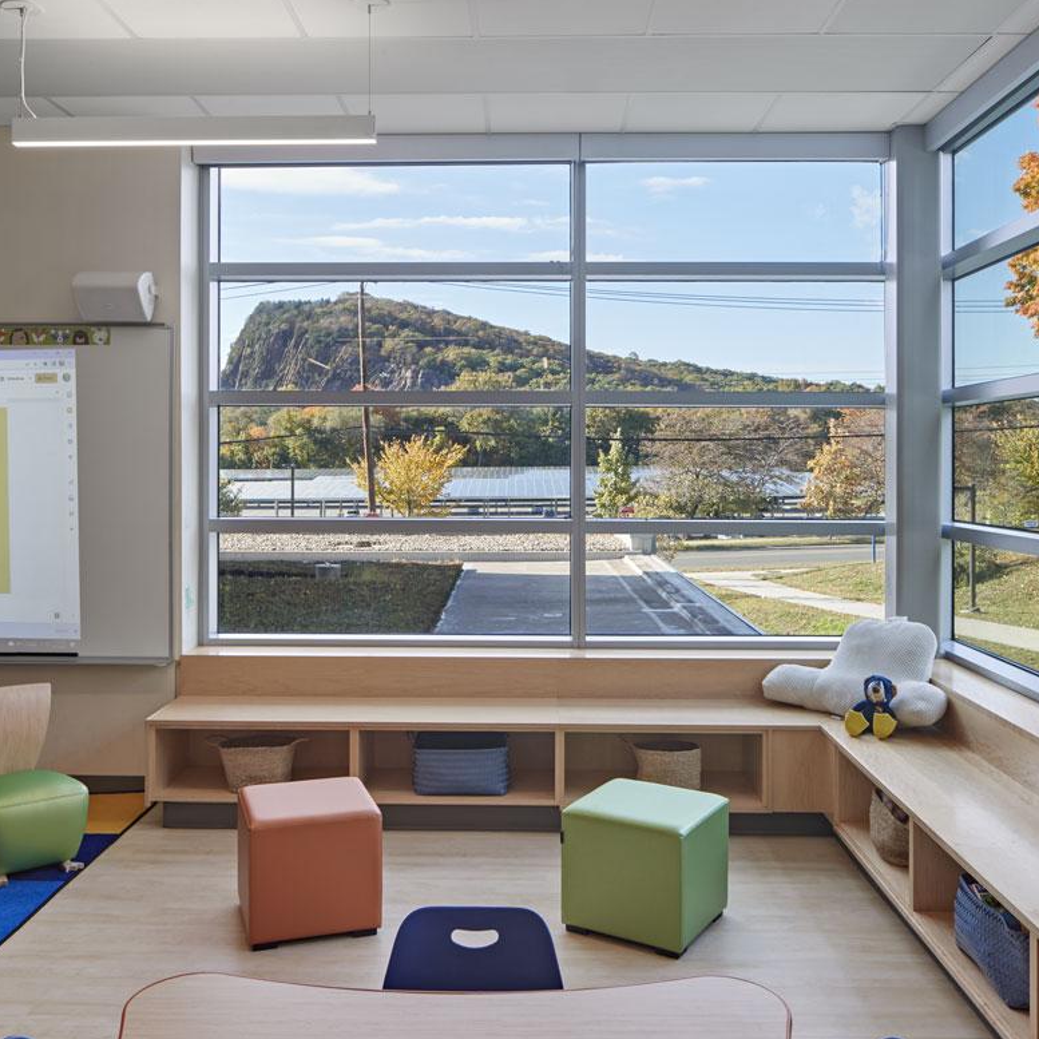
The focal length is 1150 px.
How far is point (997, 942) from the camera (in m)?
3.037
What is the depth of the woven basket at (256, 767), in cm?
488.7
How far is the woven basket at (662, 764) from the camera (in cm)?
481.2
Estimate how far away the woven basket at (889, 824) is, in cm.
405.5
